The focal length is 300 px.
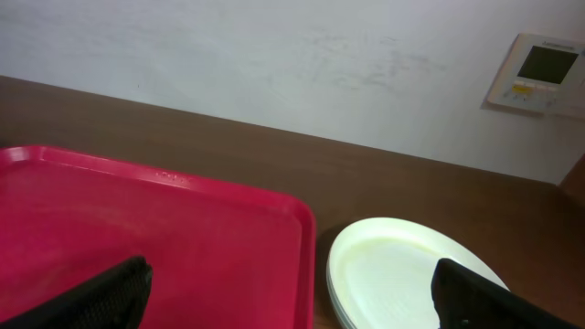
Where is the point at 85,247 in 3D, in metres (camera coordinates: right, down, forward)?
(-0.200, 0.082, 0.287)

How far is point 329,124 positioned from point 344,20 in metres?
0.196

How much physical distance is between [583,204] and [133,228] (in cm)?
77.4

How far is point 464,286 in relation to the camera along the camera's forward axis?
0.078 metres

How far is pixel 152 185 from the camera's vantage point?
1.274 feet

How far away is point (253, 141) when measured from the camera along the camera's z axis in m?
0.556

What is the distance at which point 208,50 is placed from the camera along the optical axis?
0.565m

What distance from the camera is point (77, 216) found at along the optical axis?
31.9cm

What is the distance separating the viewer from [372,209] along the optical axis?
0.430 metres

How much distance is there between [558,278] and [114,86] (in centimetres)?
80.7

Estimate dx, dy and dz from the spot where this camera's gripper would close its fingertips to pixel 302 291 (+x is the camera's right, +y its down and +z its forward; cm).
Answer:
(1.2, 8.6, 18.3)

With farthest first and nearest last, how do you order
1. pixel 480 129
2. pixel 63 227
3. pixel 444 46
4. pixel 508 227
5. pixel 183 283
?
pixel 480 129 → pixel 444 46 → pixel 508 227 → pixel 63 227 → pixel 183 283

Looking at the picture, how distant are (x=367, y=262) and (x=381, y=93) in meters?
0.360

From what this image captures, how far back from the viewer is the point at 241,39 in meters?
0.550

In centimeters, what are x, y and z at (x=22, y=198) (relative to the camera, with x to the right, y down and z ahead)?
(-29.9, 4.0, 32.8)

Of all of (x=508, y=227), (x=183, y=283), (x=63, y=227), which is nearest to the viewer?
(x=183, y=283)

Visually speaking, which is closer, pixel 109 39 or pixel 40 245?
pixel 40 245

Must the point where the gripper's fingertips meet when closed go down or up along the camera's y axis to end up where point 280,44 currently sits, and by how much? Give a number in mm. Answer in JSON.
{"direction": "up", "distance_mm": 255}

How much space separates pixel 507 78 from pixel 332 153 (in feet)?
1.114

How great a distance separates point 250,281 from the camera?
0.285 metres

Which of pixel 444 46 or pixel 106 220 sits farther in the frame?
pixel 444 46

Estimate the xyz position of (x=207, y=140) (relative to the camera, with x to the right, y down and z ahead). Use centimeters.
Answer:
(-14.6, -4.1, 52.8)

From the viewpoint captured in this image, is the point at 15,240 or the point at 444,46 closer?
the point at 15,240

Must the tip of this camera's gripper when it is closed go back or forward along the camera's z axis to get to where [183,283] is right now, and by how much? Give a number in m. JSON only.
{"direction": "forward", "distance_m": 0.175}

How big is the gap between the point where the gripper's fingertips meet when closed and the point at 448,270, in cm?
4.7

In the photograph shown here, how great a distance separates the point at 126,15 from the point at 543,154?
859mm

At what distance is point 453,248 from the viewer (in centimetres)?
33.8
